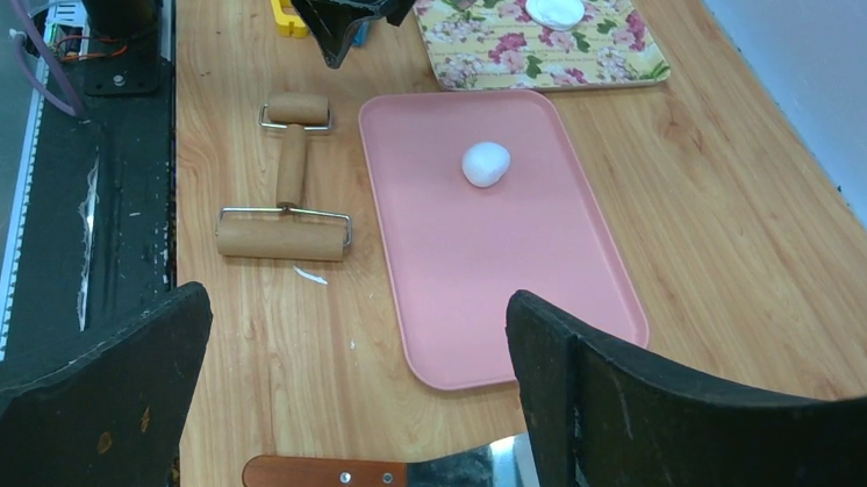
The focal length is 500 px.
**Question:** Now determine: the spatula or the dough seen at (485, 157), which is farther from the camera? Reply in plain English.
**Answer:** Looks like the dough.

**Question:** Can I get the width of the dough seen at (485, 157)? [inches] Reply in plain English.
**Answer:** Best guess: 1.8 inches.

